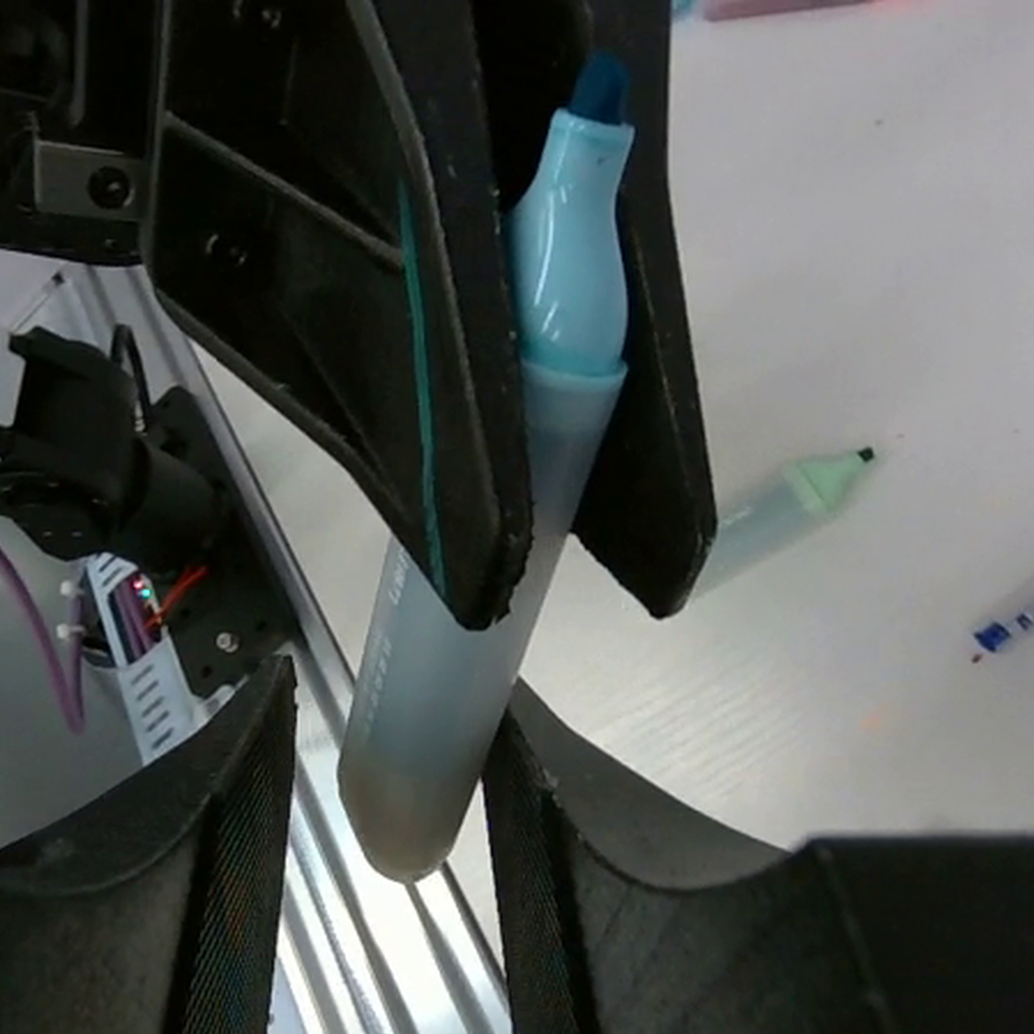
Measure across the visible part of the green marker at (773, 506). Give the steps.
Actual size ~ 2.5 cm
Opposite edges: (760, 486), (795, 540)
Size in the image = sqrt((795 - 760)**2 + (540 - 486)**2) = 64 px
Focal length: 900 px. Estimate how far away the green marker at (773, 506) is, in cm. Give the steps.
Depth = focal length * actual size / size in the image = 900 * 2.5 / 64 = 35.2 cm
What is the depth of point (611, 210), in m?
0.081
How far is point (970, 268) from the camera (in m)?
0.340
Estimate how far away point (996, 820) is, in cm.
28.2
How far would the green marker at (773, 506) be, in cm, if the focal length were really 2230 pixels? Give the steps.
Depth = focal length * actual size / size in the image = 2230 * 2.5 / 64 = 87.1 cm
